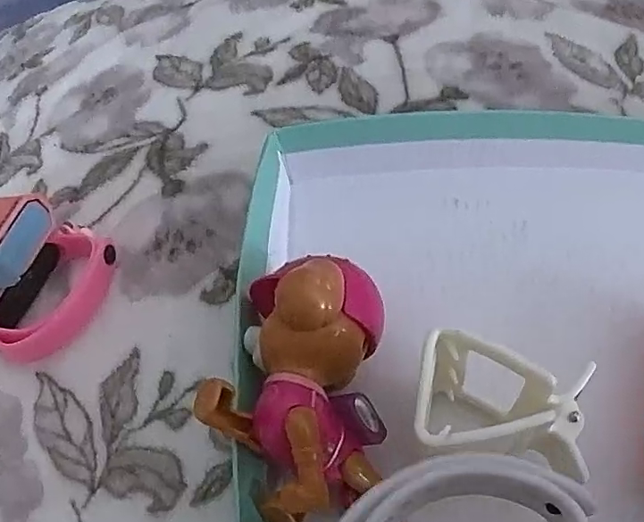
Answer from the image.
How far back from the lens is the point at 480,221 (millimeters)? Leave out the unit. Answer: 207
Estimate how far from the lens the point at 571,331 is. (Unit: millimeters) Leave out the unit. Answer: 178
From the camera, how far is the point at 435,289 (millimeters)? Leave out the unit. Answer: 194
